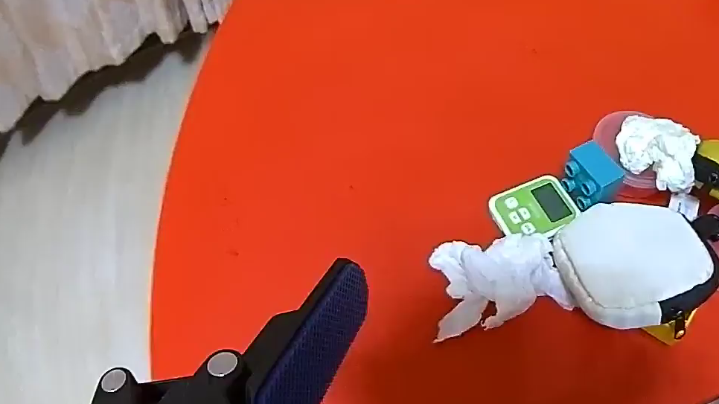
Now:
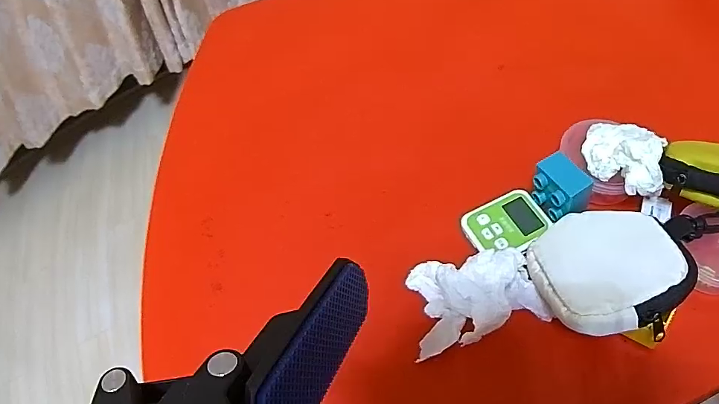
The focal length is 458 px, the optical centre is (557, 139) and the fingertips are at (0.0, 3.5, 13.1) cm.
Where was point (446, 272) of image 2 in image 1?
[471, 253]
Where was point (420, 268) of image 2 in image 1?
[445, 247]
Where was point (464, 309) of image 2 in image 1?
[487, 292]
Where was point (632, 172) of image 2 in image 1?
[664, 167]
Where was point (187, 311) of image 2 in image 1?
[200, 278]
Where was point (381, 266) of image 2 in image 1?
[404, 243]
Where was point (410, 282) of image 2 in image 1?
[433, 261]
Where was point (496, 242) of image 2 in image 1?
[523, 226]
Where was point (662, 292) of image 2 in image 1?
[686, 290]
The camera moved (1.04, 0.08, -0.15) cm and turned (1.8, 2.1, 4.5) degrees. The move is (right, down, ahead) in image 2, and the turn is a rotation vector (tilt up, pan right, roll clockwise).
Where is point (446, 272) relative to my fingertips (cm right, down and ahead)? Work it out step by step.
In image 1: (471, 253)
Lens distortion: too large to triangulate
Estimated depth: about 22.5 cm
Right of the camera: about -5.8 cm
Down from the camera: about 6.9 cm
Offset = (right, down, depth) - fingertips = (-5.8, 6.9, 22.5) - (0.0, 3.5, 13.1) = (-5.8, 3.4, 9.4) cm
Between the fingers? no
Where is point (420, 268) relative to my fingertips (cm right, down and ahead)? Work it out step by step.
In image 1: (445, 247)
Lens distortion: too large to triangulate
Estimated depth: about 23.9 cm
Right of the camera: about -7.6 cm
Down from the camera: about 7.2 cm
Offset = (right, down, depth) - fingertips = (-7.6, 7.2, 23.9) - (0.0, 3.5, 13.1) = (-7.6, 3.7, 10.8) cm
Between the fingers? no
